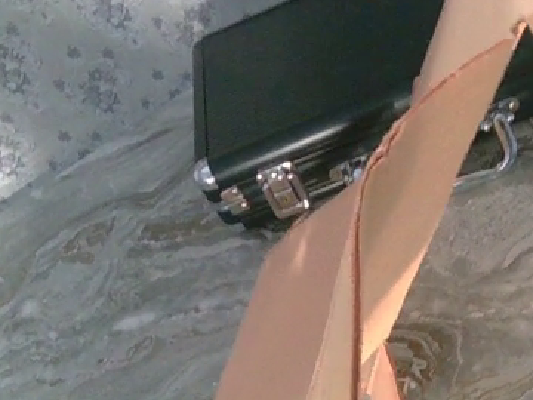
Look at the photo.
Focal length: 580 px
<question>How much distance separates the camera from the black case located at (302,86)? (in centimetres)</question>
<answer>It's roughly 40.3 cm from the lens.</answer>
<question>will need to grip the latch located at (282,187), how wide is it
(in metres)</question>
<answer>It's about 0.026 m across.</answer>
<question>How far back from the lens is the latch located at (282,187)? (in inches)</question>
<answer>Approximately 15.0 in.</answer>
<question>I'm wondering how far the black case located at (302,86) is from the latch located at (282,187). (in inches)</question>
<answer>Roughly 3.0 in.</answer>
